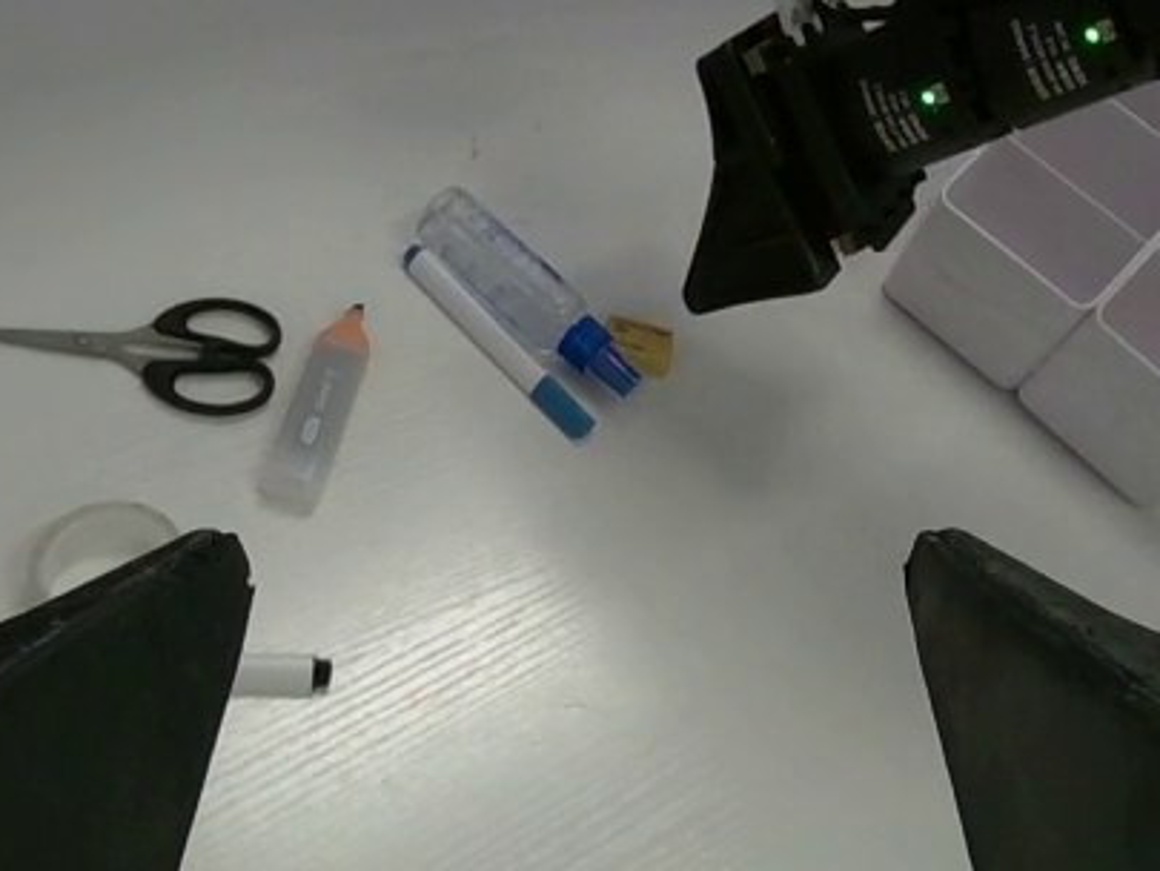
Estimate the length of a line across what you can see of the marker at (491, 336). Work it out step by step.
Physical size ≈ 12.1 cm
Edge pixels: (407, 250), (585, 433)
Apparent size = √((585 − 407)² + (433 − 250)²) = 255 px
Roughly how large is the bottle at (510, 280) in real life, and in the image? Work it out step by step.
Physical size ≈ 12.6 cm
Edge pixels: (433, 203), (624, 393)
Apparent size = √((624 − 433)² + (393 − 203)²) = 269 px
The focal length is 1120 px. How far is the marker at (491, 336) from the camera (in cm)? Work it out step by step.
Distance from the camera = focal length × physical size / apparent size = 1120 × 12.1 / 255 = 53.1 cm
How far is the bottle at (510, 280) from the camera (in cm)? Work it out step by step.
Distance from the camera = focal length × physical size / apparent size = 1120 × 12.6 / 269 = 52.5 cm
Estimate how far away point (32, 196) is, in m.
0.484
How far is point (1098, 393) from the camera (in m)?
0.550
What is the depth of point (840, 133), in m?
0.416
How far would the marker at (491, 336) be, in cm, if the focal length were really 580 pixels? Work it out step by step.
Distance from the camera = focal length × physical size / apparent size = 580 × 12.1 / 255 = 27.5 cm
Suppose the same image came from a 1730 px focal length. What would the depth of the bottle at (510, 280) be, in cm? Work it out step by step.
Distance from the camera = focal length × physical size / apparent size = 1730 × 12.6 / 269 = 81.0 cm
